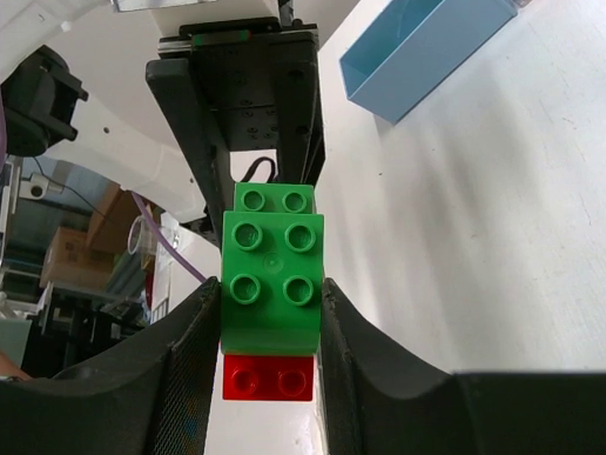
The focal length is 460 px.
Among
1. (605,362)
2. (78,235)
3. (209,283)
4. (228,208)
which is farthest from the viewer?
(78,235)

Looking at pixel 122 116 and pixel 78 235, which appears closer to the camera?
pixel 122 116

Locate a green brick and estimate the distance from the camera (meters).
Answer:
[270,281], 0.146 meters

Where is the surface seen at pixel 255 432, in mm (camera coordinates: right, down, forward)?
(-62, 268, 595)

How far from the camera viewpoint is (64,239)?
4998mm

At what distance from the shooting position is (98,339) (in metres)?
2.277

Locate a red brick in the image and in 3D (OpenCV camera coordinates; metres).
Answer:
(269,380), at (-0.012, 0.053, 0.158)

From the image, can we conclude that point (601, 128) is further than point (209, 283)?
Yes

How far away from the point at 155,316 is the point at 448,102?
834mm

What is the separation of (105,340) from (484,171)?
2.311 meters

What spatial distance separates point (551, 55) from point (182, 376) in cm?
42.7

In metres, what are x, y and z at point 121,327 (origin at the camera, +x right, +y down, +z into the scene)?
(-1.005, 0.553, 2.505)

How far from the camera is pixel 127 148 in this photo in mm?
497

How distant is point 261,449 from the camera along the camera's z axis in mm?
574

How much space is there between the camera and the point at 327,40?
0.805 m

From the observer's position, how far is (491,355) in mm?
364

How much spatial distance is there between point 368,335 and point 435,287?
0.353m

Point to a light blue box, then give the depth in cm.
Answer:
[426, 34], 44.7 cm

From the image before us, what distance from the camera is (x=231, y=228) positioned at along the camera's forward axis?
0.481 feet

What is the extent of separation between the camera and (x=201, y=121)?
0.782 feet
